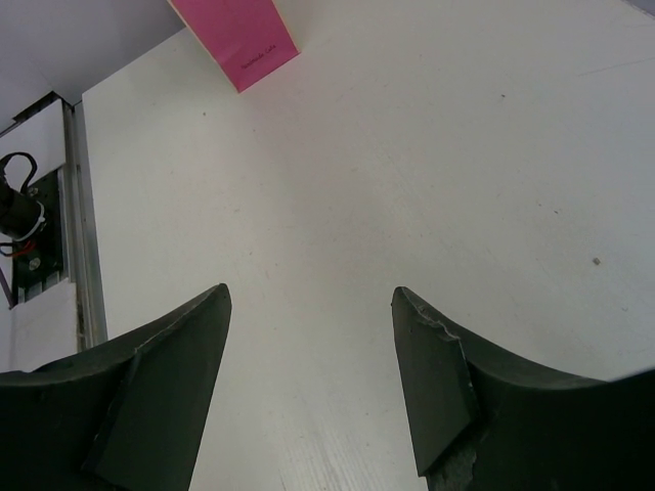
Q: Does the gap between the lens and the pink panel at (236, 36) exceed 40 inches? Reply YES or NO.
A: NO
Q: How far from the camera would you say the point at (53, 17) is? Don't use digits.
A: twenty-seven inches
Q: What depth would a depth sensor at the camera report for the point at (607, 159)? Don't use digits.
A: fifteen inches
Q: Camera-to-point at (288, 281) range? Don't use digits.
A: seventeen inches
Q: What's the range from the camera to the point at (364, 310)? Don't use digits.
A: fifteen inches
Q: Checking: how far is the point at (302, 162) from my camera right now? Don't use digits.
A: nineteen inches
Q: Estimate the distance that separates the point at (70, 46) and the pink panel at (236, 36). Don't use digits.
A: sixteen inches
